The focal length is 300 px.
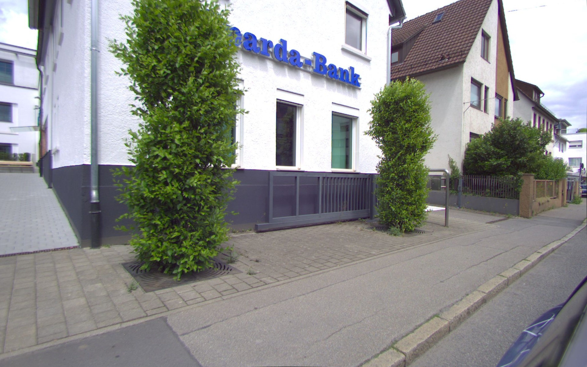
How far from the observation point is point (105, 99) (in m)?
5.21

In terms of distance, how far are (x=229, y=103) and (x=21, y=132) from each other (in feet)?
102

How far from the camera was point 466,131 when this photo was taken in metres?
15.5

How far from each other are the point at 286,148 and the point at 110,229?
6.83 m

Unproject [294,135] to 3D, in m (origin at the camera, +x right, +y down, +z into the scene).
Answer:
(0.15, -1.19, 8.51)

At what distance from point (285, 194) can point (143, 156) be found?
4.28 metres

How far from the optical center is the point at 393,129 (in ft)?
25.7

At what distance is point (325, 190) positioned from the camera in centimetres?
873

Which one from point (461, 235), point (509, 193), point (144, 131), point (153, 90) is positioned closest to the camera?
point (144, 131)

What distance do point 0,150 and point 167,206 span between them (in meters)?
30.6

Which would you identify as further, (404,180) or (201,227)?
(404,180)

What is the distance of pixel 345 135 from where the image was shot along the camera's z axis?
9894 millimetres

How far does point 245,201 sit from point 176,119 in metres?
3.36

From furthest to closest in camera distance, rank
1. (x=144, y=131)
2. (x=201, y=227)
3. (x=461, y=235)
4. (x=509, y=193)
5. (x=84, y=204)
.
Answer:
(x=509, y=193) > (x=461, y=235) > (x=201, y=227) > (x=84, y=204) > (x=144, y=131)

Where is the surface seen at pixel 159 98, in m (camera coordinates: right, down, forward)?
(-1.71, -1.04, 3.99)

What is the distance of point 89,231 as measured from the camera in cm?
502

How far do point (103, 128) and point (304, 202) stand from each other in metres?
4.90

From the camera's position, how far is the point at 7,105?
25.9 metres

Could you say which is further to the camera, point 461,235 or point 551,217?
point 551,217

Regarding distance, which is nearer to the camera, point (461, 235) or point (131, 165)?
point (131, 165)

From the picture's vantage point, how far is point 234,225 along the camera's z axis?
682 centimetres

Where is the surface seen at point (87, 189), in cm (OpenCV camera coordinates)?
(-332, 15, 499)

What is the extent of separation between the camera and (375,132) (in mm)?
8127
